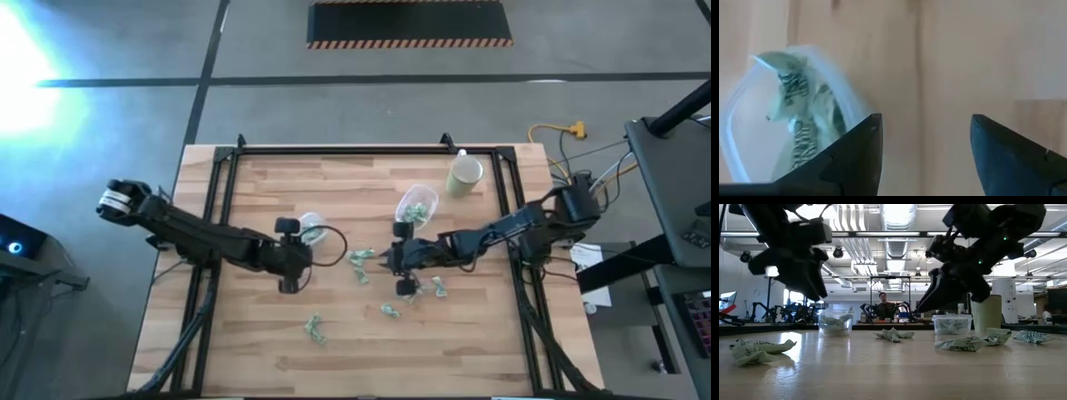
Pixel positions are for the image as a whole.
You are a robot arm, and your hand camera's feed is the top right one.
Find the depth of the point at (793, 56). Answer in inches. Around 6.3 in
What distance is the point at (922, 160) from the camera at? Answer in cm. Around 18.8 cm
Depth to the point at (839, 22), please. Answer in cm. Around 22.2 cm
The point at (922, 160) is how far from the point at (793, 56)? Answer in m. Around 0.104 m
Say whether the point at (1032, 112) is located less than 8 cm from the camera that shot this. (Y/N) N
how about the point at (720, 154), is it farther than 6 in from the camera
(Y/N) Y
